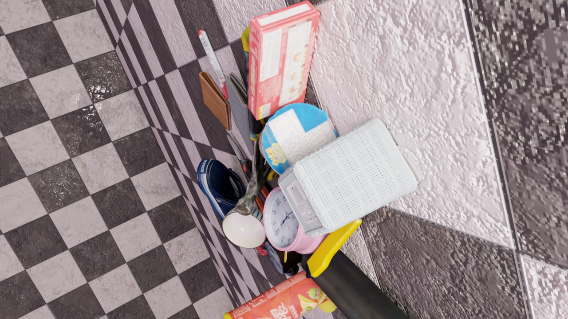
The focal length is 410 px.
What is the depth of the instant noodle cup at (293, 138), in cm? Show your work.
Edge pixels: (262, 153), (325, 112)
Real span across the line of sight ≈ 10.4 cm
Span in the image = √((325 − 262)² + (153 − 112)²) = 75 px
Depth = focal length × real span / span in the image = 410 × 10.4 / 75 = 56.9 cm
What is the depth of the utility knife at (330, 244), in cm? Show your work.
Edge pixels: (356, 219), (310, 277)
Real span across the line of sight ≈ 10.7 cm
Span in the image = √((356 − 310)² + (277 − 219)²) = 74 px
Depth = focal length × real span / span in the image = 410 × 10.7 / 74 = 59.3 cm
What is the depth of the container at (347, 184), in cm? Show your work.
Edge pixels: (293, 213), (401, 151)
Real span across the line of sight ≈ 13.5 cm
Span in the image = √((401 − 293)² + (213 − 151)²) = 125 px
Depth = focal length × real span / span in the image = 410 × 13.5 / 125 = 44.3 cm
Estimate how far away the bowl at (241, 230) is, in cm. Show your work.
Edge pixels: (222, 227), (264, 227)
Real span across the line of sight ≈ 10.7 cm
Span in the image = 264 − 222 = 42 px
Depth = focal length × real span / span in the image = 410 × 10.7 / 42 = 104.5 cm
